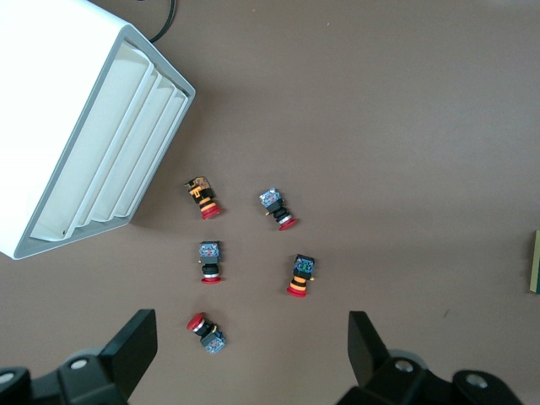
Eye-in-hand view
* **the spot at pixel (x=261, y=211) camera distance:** 631 mm
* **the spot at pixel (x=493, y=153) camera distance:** 616 mm
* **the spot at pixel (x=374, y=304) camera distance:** 645 mm
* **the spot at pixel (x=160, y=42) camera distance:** 603 mm
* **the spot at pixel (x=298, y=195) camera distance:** 627 mm
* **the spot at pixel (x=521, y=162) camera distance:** 617 mm
